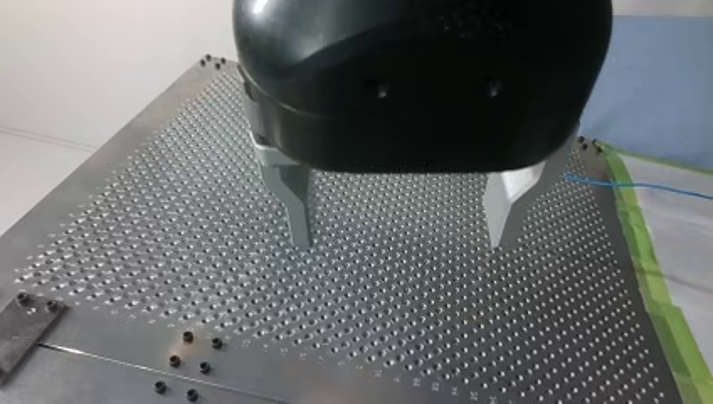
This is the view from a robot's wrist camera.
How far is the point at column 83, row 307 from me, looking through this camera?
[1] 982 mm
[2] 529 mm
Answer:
2
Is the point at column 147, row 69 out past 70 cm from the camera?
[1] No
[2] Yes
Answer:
2
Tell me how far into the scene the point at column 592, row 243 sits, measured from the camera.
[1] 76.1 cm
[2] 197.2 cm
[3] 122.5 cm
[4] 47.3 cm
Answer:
1
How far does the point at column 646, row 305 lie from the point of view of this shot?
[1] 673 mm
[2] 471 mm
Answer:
1
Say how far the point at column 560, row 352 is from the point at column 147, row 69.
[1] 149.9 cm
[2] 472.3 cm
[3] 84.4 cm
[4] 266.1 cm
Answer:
1
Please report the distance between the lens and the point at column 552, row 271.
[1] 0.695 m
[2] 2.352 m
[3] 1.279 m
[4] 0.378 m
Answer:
1
